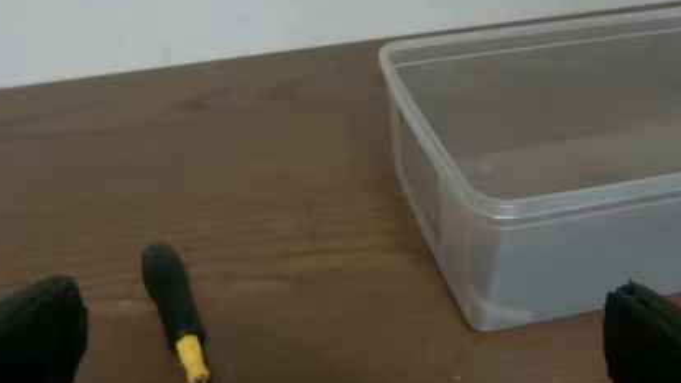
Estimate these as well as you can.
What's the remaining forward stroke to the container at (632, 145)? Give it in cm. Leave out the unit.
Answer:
29.8
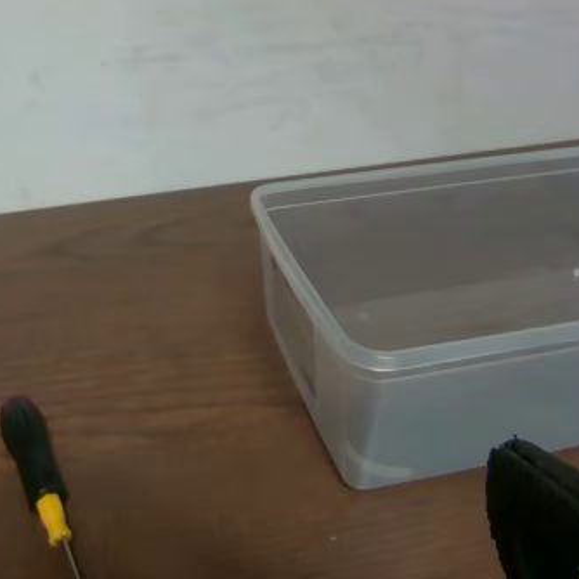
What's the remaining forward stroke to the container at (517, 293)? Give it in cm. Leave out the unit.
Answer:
29.8
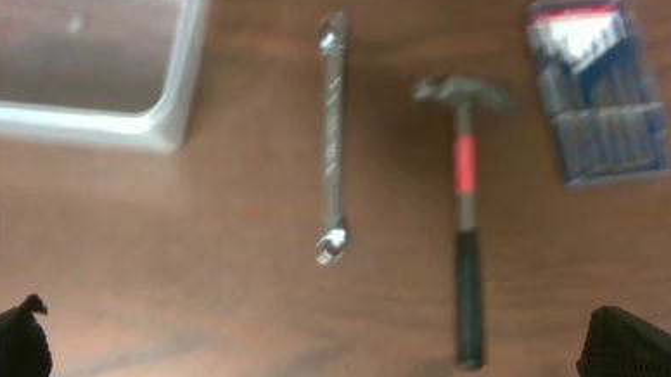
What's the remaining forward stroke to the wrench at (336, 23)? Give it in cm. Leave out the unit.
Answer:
32.0
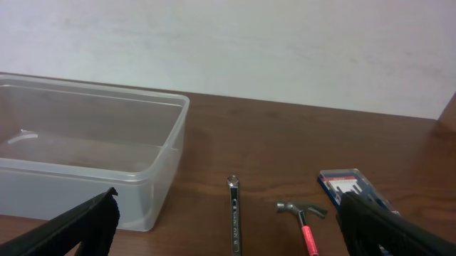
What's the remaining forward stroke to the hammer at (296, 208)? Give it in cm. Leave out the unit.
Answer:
16.1
